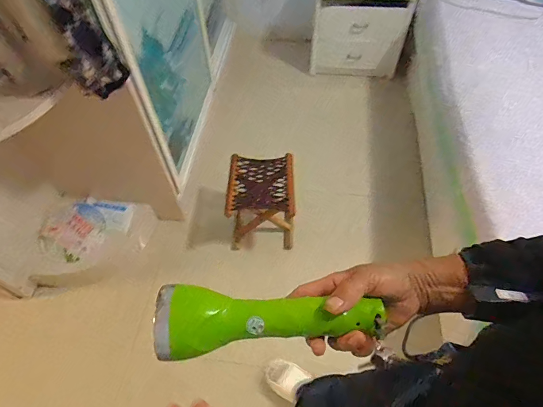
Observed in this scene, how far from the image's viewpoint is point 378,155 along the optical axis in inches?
69.50

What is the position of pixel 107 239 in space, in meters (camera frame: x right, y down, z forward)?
(-0.656, 0.143, 1.385)

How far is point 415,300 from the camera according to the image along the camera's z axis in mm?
376

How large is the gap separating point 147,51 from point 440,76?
111.1 centimetres

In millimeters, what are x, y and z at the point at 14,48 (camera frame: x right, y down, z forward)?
(-567, -342, 755)

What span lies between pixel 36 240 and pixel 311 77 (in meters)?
1.595

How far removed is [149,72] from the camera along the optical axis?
3.903 ft

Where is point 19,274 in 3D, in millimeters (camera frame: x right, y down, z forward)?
(-901, 252, 1225)

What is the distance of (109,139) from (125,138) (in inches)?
2.34

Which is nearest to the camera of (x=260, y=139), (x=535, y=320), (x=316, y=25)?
(x=535, y=320)

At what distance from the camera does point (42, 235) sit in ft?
4.190

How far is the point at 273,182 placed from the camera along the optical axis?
1.330 meters

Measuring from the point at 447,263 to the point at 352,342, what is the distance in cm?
13.7

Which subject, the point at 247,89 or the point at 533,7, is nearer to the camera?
the point at 533,7

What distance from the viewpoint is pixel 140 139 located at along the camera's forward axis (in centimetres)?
144.1

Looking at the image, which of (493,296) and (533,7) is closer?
(493,296)

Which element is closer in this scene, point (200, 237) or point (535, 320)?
point (535, 320)

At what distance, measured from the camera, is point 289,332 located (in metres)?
0.354

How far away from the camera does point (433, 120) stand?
1.521 metres

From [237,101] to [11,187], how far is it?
1281 millimetres

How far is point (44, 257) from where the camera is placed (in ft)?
4.160

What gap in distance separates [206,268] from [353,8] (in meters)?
1.412

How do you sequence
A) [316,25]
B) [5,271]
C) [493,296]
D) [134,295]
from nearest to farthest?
[493,296] < [5,271] < [134,295] < [316,25]
